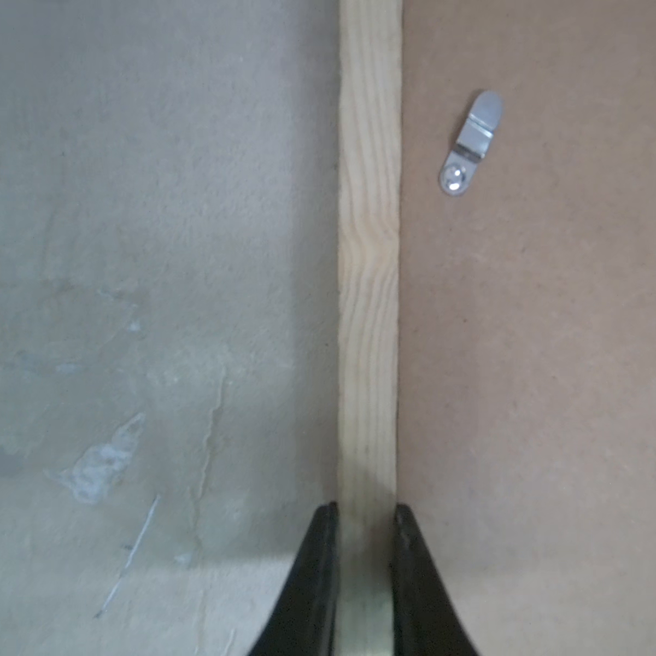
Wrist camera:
aligned with the small metal turn clip at 470,142 within 2 inches? Yes or no?

no

Robot self-check: advance 2.6 inches in gripper direction; still short of the small metal turn clip at 470,142? Yes or no?

no

